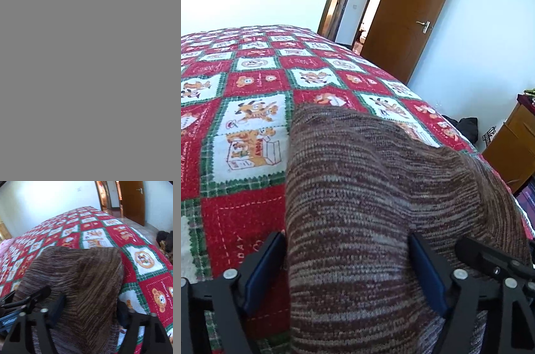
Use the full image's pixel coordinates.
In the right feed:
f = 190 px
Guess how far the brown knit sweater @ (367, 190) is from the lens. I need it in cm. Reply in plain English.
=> Along the camera's viewing axis, the brown knit sweater @ (367, 190) is 9.3 cm out.
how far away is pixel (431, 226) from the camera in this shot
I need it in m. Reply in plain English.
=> The estimated depth of pixel (431, 226) from the camera is 0.121 m.
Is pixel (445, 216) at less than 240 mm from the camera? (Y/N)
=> Y
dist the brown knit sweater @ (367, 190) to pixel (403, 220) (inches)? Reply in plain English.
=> The estimated distance from pixel (403, 220) to the brown knit sweater @ (367, 190) is 1.2 in.
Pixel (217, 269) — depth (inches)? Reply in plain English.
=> Relative to the camera, pixel (217, 269) sits at a depth of 3.1 in.
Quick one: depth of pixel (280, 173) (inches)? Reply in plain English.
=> Relative to the camera, pixel (280, 173) sits at a depth of 5.4 in.
